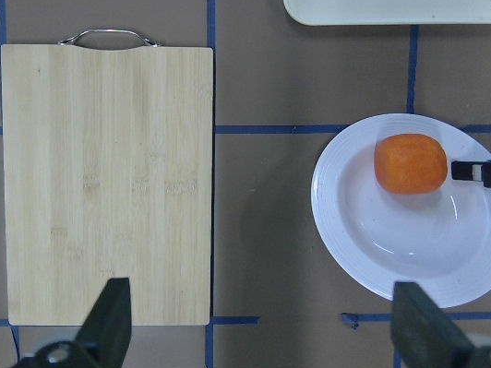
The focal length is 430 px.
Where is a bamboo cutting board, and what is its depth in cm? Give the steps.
Pixel: (108, 127)
Opposite edges: (5, 184), (210, 184)
Apparent size = 210 - 5 = 205 px
True size ≈ 24.7 cm
Distance from the camera = focal length * true size / apparent size = 430 * 24.7 / 205 = 51.8 cm
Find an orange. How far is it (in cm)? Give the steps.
Pixel: (409, 160)
Opposite edges: (374, 164), (447, 164)
Apparent size = 447 - 374 = 73 px
True size ≈ 7.9 cm
Distance from the camera = focal length * true size / apparent size = 430 * 7.9 / 73 = 46.5 cm
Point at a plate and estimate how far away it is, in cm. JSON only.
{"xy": [440, 240], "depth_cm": 53.2}
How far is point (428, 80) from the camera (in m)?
0.520
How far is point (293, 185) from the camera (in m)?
0.530
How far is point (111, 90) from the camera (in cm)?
50.2
